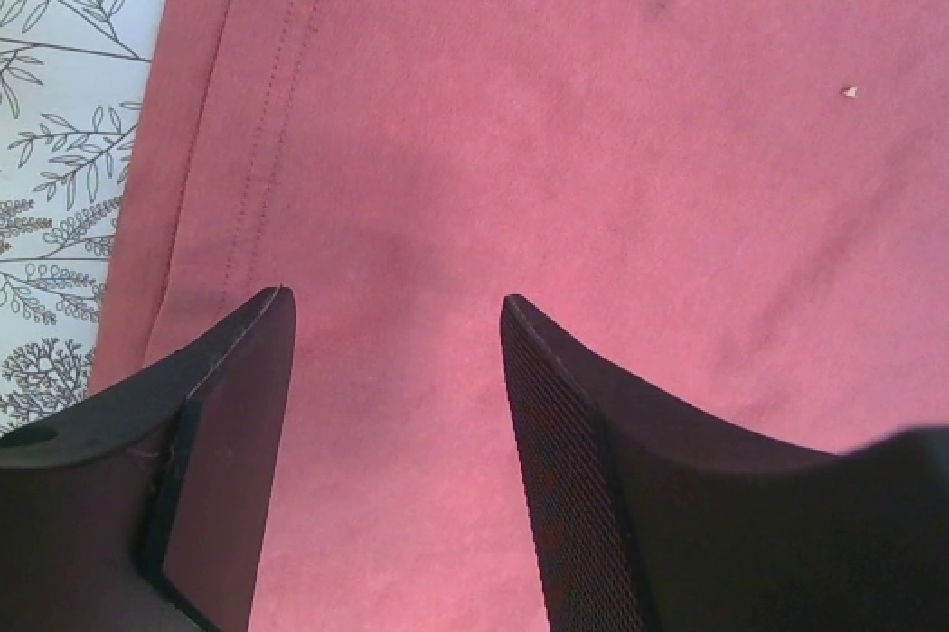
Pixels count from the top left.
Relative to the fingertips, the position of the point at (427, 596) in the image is lower.
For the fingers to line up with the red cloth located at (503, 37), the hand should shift 1.1 in to the right.
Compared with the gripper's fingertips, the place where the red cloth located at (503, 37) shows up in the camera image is higher.
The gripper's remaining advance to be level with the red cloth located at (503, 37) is 2.8 in.
